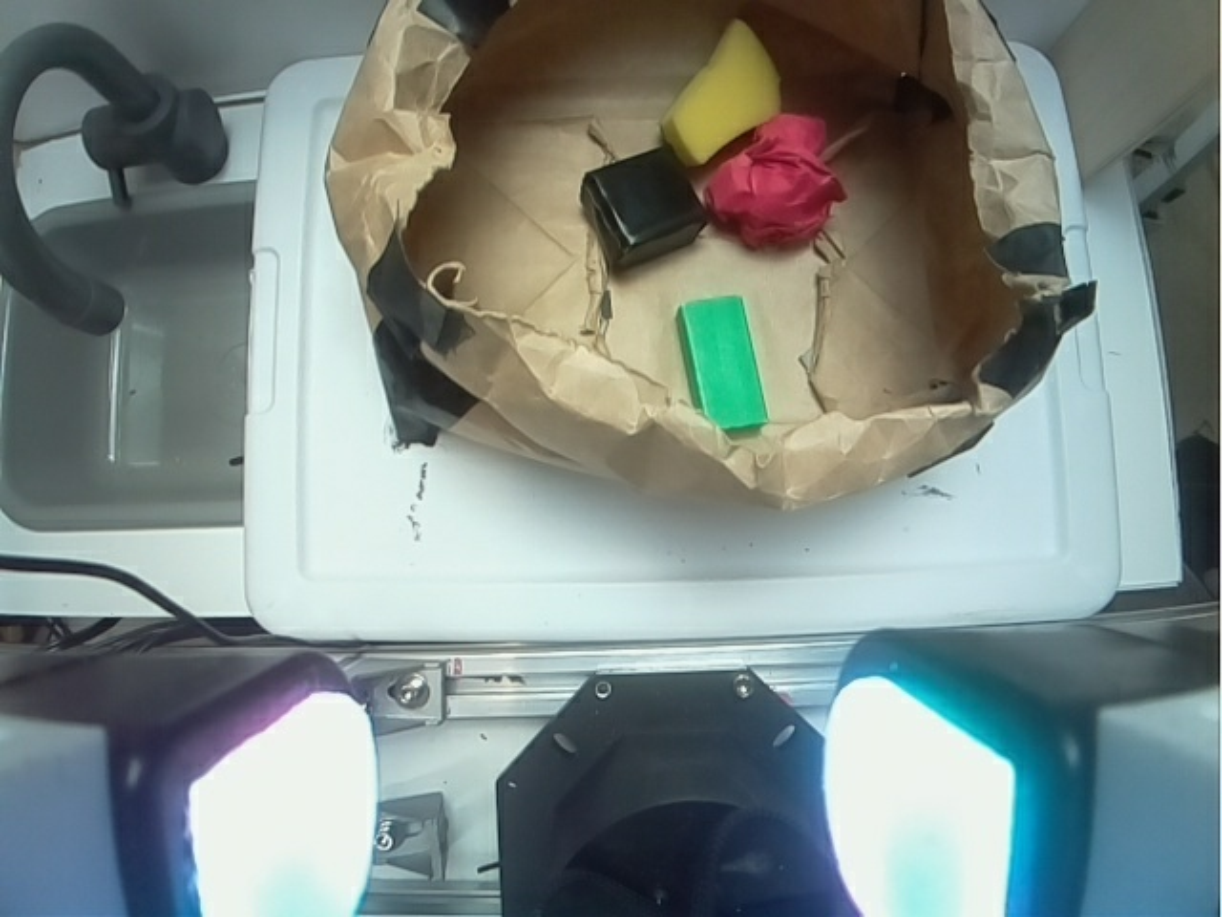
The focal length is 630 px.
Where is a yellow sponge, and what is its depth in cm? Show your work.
Pixel: (724, 94)
Opposite edges: (662, 137), (768, 57)
Size in the image = √((768 − 662)² + (137 − 57)²) = 133 px
Real size ≈ 5.9 cm
Depth = focal length × real size / size in the image = 630 × 5.9 / 133 = 27.9 cm
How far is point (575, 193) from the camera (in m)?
0.303
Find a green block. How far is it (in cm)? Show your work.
Pixel: (724, 358)
Opposite edges: (688, 374), (755, 359)
Size in the image = √((755 − 688)² + (374 − 359)²) = 69 px
Real size ≈ 3.1 cm
Depth = focal length × real size / size in the image = 630 × 3.1 / 69 = 28.3 cm
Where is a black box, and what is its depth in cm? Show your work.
Pixel: (642, 205)
Opposite edges: (596, 226), (691, 185)
Size in the image = √((691 − 596)² + (226 − 185)²) = 103 px
Real size ≈ 4.7 cm
Depth = focal length × real size / size in the image = 630 × 4.7 / 103 = 28.7 cm
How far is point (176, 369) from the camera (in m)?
0.311
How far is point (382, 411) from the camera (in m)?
0.296
